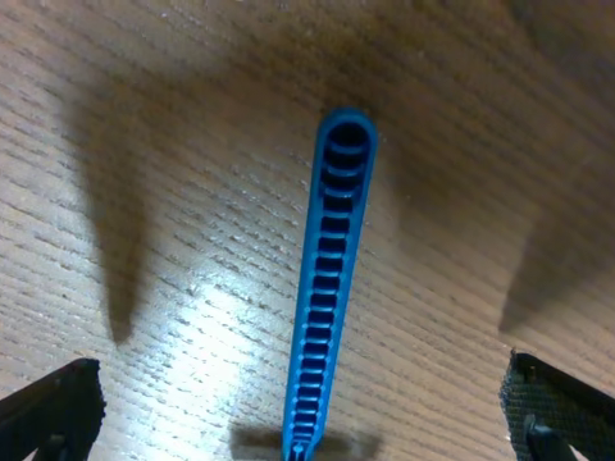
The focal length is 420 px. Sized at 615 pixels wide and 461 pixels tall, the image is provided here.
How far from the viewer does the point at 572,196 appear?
3.59 inches

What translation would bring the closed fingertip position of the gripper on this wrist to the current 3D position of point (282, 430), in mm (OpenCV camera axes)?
(-2, 19, 13)

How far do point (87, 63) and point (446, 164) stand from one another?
73 millimetres

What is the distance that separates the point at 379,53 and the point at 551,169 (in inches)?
1.74

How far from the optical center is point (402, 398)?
4.51 inches

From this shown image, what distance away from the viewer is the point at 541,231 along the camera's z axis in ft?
0.310

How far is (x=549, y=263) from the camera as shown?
9.8 centimetres

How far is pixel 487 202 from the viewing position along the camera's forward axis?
0.091 meters

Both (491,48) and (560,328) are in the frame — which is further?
(560,328)

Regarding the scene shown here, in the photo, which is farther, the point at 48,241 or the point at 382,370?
the point at 382,370

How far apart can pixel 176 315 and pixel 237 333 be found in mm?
16

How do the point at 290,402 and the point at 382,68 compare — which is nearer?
the point at 382,68

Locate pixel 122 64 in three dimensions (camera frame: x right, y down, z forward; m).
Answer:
(-0.034, -0.031, 0.076)

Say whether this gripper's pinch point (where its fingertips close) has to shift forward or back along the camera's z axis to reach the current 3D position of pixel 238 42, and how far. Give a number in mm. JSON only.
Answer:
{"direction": "back", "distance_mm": 20}

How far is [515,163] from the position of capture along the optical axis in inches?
3.44

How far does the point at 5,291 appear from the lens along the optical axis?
95 millimetres

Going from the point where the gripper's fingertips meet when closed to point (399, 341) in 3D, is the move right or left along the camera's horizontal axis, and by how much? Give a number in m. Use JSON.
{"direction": "right", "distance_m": 0.027}

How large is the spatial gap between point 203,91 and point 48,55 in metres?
0.029

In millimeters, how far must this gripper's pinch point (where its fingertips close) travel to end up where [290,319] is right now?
14

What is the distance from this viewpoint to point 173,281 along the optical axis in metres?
0.096

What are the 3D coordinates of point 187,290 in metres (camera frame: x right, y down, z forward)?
(-0.028, 0.014, 0.097)

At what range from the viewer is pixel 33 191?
85 millimetres

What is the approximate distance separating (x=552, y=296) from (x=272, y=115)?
0.080 m

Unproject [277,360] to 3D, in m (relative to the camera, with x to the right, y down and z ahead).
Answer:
(-0.008, 0.033, 0.107)

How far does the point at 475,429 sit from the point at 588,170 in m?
0.078
